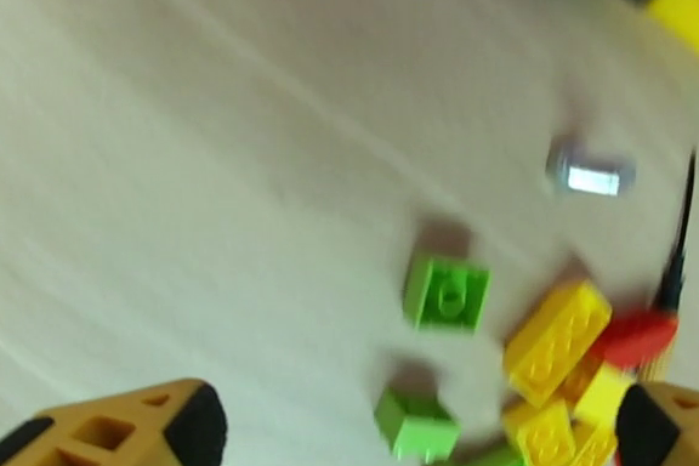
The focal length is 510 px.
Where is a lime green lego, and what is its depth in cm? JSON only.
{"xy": [444, 288], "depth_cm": 22.6}
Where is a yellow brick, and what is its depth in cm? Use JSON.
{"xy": [558, 334], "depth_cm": 25.1}
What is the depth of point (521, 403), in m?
0.268
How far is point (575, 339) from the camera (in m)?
0.256
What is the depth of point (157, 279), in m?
0.197
